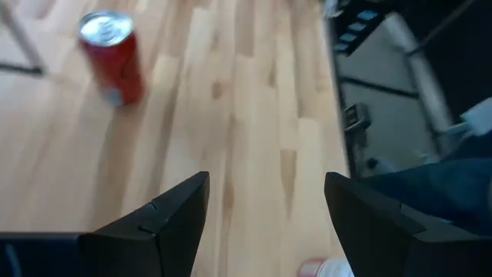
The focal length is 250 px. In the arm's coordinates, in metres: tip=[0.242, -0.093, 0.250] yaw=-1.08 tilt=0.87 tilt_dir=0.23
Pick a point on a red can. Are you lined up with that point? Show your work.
Red can: pixel (106, 30)
Where the gripper would land, going straight down: (200, 242)
Gap right in the picture ≈ -0.139 m
Gap up in the picture ≈ 0.206 m
Picture right, in the arm's axes = (cos(yaw), sin(yaw)) = (cos(-1.08), sin(-1.08)) = (0.471, -0.882)
Picture up, in the arm's axes = (-sin(yaw), cos(yaw)) = (0.882, 0.471)
Move = gap right × picture right + gap up × picture up = -0.139 × (0.471, -0.882) + 0.206 × (0.882, 0.471) = (0.116, 0.220) m
Target = tip + move = (0.242, -0.093) + (0.116, 0.220) = (0.358, 0.127) m
Distance to move = √(0.116² + 0.220²) = 0.249 m
Lined up (within 0.02 m)? 0.249 ≥ 0.02, so no
